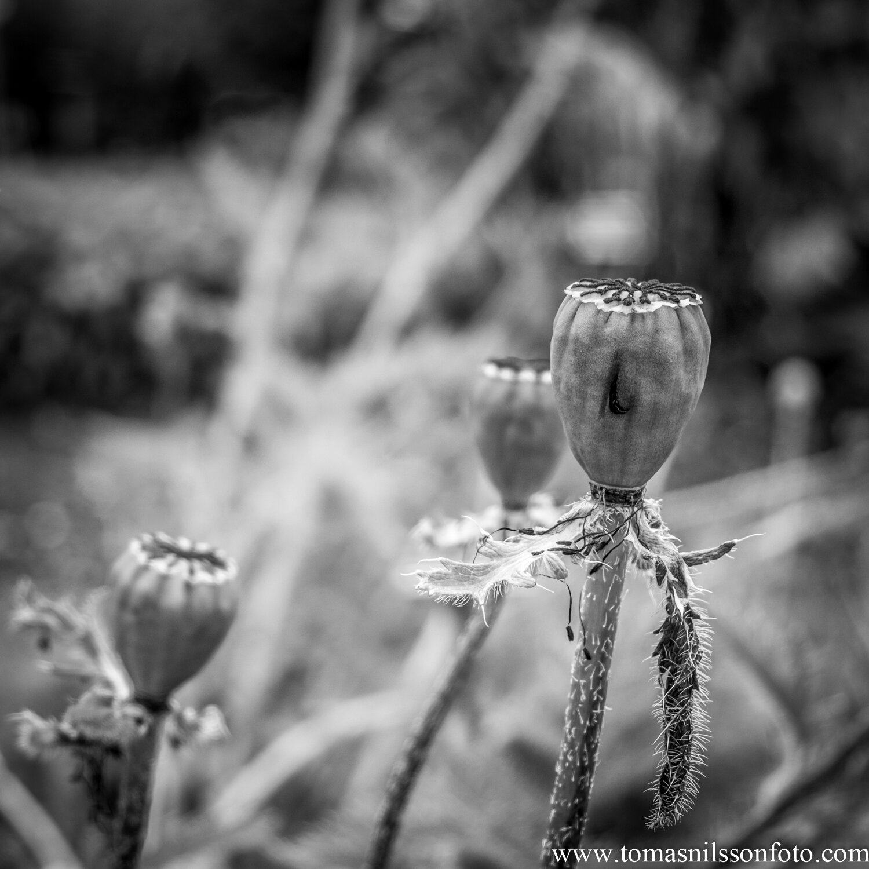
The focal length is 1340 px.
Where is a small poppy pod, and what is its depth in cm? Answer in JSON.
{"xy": [627, 373], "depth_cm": 18.1}
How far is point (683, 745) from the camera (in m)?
0.188
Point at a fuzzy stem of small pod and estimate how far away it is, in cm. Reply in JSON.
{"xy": [587, 697], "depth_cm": 20.1}
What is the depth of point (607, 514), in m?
0.191
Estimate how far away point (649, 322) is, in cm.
18.0
